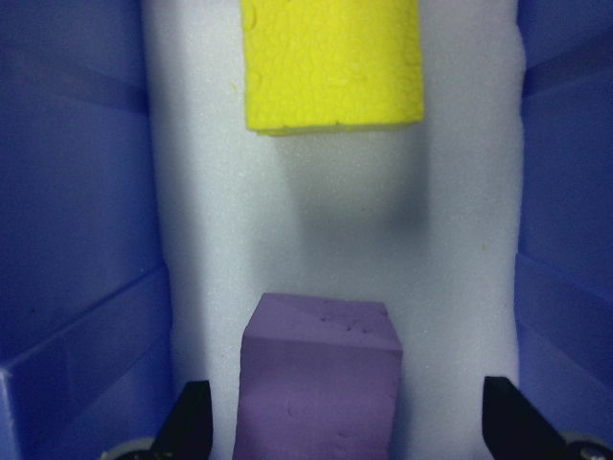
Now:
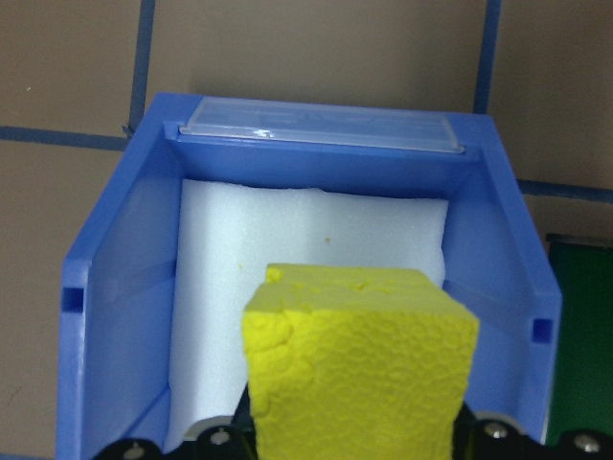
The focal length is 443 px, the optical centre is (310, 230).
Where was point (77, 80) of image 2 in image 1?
out of view
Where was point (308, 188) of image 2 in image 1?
out of view
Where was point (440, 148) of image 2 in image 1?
out of view
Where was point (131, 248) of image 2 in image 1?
[49, 17]
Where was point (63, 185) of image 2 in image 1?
out of view
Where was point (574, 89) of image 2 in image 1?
out of view
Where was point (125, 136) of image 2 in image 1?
out of view
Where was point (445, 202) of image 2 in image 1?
out of view
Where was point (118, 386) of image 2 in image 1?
[64, 230]
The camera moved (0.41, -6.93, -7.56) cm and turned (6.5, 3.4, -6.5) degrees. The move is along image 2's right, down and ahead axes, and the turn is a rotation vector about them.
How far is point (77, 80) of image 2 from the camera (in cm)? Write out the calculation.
Same point in image 1: out of view, so can't triangulate
Estimated depth ~ 31.0 cm
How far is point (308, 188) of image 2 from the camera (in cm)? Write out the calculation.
Same point in image 1: out of view, so can't triangulate
Estimated depth ~ 28.1 cm
